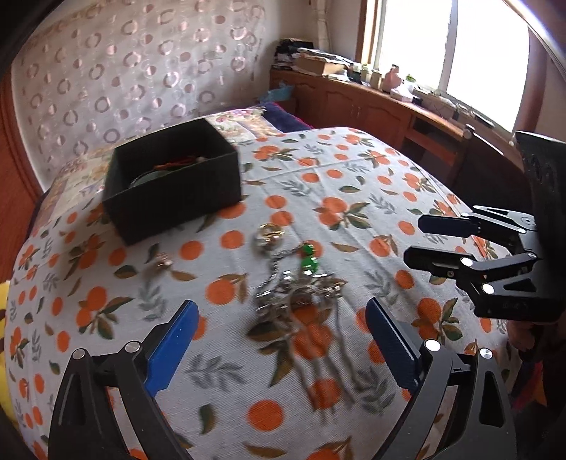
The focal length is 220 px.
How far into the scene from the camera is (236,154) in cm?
17.2

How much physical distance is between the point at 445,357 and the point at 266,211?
0.610 ft

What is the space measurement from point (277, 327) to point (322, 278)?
5.1cm

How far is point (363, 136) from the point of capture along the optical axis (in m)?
0.367

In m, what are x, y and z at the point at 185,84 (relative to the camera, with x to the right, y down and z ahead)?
(-0.854, -1.372, 1.405)

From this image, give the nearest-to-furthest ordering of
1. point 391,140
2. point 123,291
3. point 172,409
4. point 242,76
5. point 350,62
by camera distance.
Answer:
point 172,409, point 123,291, point 391,140, point 350,62, point 242,76

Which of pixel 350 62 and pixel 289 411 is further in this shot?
pixel 350 62

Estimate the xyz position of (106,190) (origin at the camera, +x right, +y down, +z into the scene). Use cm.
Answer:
(-15.4, -4.4, 14.1)

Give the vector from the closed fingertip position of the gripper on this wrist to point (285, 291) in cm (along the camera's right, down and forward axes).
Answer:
(0.2, 0.1, 2.3)

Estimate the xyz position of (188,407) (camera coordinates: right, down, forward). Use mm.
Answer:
(-58, 102, 95)

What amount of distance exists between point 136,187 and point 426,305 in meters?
0.254

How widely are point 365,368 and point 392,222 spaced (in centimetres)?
15.2

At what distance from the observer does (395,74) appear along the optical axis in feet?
3.331

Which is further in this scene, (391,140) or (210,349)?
(391,140)

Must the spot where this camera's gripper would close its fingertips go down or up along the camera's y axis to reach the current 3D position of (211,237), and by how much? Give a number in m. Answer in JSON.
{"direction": "up", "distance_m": 0.038}

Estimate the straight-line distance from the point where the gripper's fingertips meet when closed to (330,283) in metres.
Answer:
0.046

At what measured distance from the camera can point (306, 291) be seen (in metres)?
0.152

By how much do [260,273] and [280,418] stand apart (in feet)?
0.345

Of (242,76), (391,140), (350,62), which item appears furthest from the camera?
(242,76)

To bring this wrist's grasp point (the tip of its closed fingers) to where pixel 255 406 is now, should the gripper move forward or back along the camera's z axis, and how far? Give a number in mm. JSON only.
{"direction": "back", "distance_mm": 29}

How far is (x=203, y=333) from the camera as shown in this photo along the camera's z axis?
13.0cm

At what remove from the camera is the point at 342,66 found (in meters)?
1.278

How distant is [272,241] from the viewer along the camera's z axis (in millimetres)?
183

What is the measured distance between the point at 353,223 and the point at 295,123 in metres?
1.052

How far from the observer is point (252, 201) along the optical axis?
0.708 ft

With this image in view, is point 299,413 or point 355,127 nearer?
point 299,413

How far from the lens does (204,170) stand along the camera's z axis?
165 millimetres
